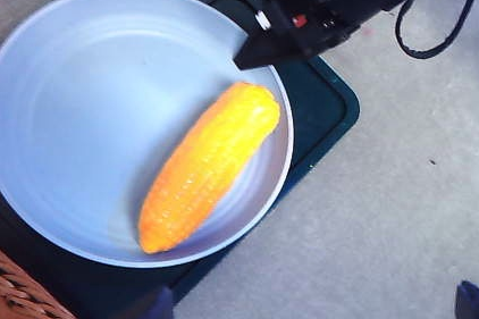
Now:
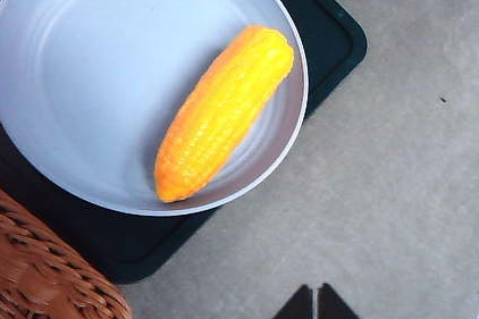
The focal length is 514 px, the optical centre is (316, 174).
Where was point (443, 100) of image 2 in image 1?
[432, 162]
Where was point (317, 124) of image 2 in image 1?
[311, 184]
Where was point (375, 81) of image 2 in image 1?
[367, 143]
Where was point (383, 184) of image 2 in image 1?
[374, 244]
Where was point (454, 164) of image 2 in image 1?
[444, 224]
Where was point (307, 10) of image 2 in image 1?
[302, 76]
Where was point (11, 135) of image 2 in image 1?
[14, 196]
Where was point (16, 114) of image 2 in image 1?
[19, 175]
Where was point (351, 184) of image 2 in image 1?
[343, 244]
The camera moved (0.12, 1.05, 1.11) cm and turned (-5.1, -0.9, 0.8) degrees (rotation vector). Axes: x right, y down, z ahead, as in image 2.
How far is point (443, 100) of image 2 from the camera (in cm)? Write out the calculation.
In image 1: (432, 162)
Lens distortion: small
Without the rotation = (432, 162) rotated by (5.1, 0.9, -0.8) degrees = (441, 114)
Parallax in y = 114 − 100 = 14 px
Pixels from centre = 114 − 174 = -60 px
Depth = (focal length × move down − pixels from centre × move ahead) / parallax = (514 × 1.05 − (-60) × 1.11) / 14 = (539.7 − (-66.6)) / 14 = 606.3 / 14 = 43.3 cm
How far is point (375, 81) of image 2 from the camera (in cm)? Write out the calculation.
In image 1: (367, 143)
Lens distortion: small
Without the rotation = (367, 143) rotated by (5.1, 0.9, -0.8) degrees = (375, 96)
Parallax in y = 96 − 81 = 15 px
Pixels from centre = 96 − 174 = -78 px
Depth = (focal length × move down − pixels from centre × move ahead) / parallax = (514 × 1.05 − (-78) × 1.11) / 15 = (539.7 − (-86.58)) / 15 = 626.28 / 15 = 41.8 cm
